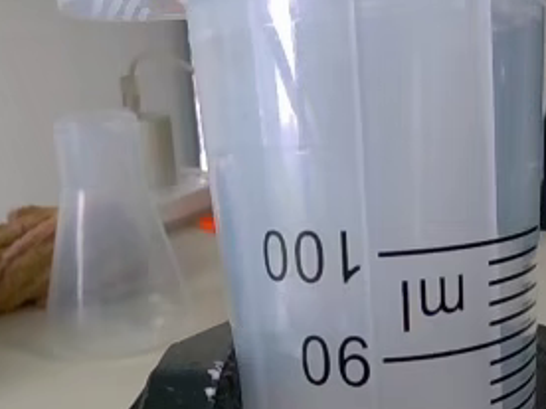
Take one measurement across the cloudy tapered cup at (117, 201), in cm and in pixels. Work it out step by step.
True span ≈ 13.8 cm
Edge pixels: (117, 111), (117, 354)
Span in the image = 354 − 111 = 243 px
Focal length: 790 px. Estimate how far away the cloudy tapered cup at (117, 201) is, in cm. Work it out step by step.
Depth = focal length × true span / span in the image = 790 × 13.8 / 243 = 44.9 cm
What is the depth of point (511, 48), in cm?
7.6
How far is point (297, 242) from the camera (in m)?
0.077
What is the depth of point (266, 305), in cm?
8.1
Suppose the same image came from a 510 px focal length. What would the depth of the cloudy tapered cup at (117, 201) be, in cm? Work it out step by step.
Depth = focal length × true span / span in the image = 510 × 13.8 / 243 = 29.0 cm
